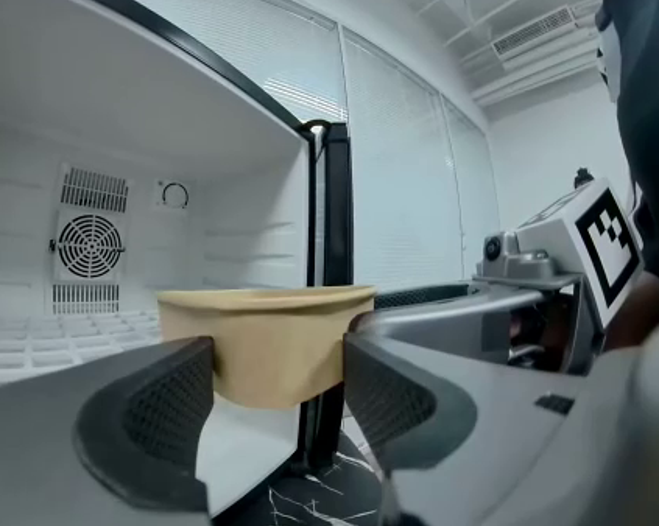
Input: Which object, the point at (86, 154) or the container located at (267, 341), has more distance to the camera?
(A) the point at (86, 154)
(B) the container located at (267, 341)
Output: (A) the point at (86, 154)
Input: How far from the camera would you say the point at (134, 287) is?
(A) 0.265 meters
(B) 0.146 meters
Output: (A) 0.265 meters
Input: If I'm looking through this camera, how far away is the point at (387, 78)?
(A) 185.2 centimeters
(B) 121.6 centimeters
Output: (B) 121.6 centimeters
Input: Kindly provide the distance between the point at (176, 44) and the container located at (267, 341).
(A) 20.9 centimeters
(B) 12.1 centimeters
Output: (A) 20.9 centimeters
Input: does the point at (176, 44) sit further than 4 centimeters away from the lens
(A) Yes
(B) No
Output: (A) Yes
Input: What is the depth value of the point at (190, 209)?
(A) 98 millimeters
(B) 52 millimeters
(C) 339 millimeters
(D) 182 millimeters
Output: (C) 339 millimeters
